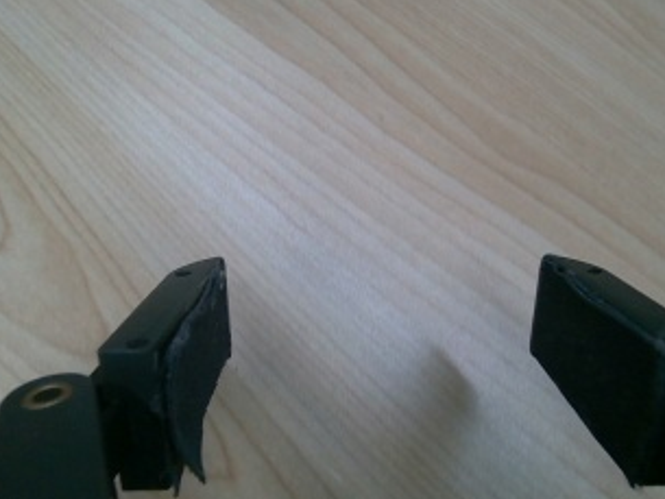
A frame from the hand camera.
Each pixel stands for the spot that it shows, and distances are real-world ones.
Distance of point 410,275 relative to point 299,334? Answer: 35 mm.
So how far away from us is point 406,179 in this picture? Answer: 143 mm.
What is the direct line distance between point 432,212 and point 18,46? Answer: 132 mm.
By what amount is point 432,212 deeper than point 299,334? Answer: 22 mm.
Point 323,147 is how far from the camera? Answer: 143 mm.
